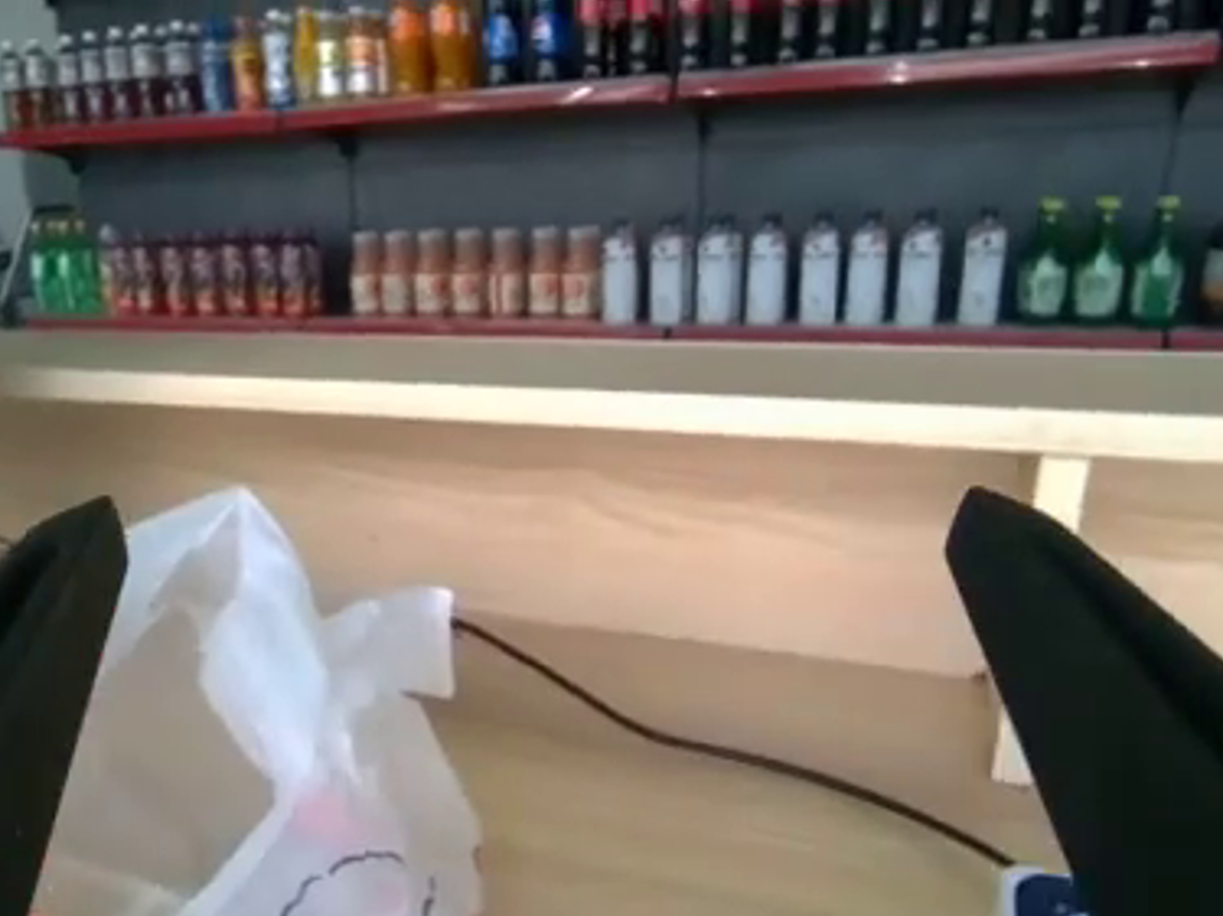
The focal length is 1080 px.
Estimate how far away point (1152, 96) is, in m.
1.51
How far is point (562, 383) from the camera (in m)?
0.52
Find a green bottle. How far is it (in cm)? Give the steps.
Pixel: (1162, 275)
Opposite edges: (1150, 323), (1175, 198)
Apparent span = √((1175 − 1150)² + (323 − 198)²) = 127 px
Real span ≈ 17.7 cm
Depth = focal length × real span / apparent span = 1080 × 17.7 / 127 = 150.5 cm
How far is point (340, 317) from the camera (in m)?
2.01
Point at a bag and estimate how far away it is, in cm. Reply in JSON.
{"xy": [256, 894], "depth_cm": 34.7}
